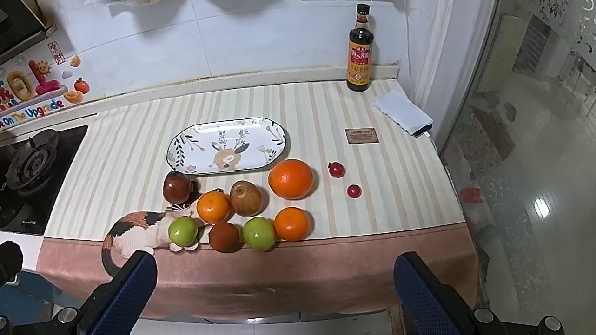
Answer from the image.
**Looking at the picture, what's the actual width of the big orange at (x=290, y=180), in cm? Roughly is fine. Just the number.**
9

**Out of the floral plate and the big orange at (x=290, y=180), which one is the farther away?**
floral plate

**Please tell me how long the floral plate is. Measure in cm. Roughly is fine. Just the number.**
28

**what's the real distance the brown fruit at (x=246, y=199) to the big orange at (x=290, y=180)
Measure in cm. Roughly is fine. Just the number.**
9

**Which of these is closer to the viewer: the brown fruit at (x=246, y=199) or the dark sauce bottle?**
brown fruit

